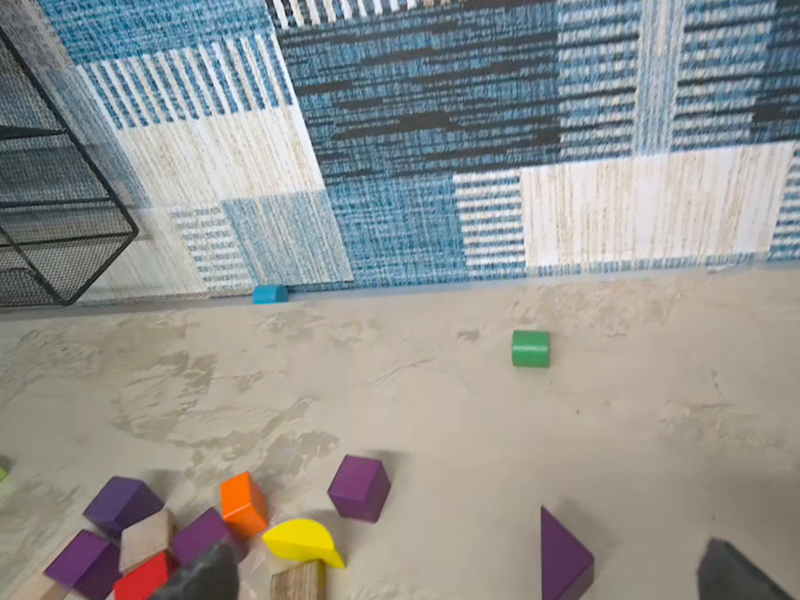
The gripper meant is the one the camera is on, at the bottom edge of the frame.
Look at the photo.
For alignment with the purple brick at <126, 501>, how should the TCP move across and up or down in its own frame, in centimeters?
left 24.8; down 17.8
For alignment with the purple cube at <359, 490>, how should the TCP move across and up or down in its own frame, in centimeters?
left 7.6; down 15.5
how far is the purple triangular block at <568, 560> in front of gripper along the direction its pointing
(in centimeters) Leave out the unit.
11.4
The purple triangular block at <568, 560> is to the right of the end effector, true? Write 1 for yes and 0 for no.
1
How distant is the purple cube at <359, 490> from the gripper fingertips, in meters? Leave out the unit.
0.241
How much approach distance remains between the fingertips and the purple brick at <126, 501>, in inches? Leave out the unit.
7.0
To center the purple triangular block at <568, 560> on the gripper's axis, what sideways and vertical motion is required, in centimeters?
right 5.3; down 14.6
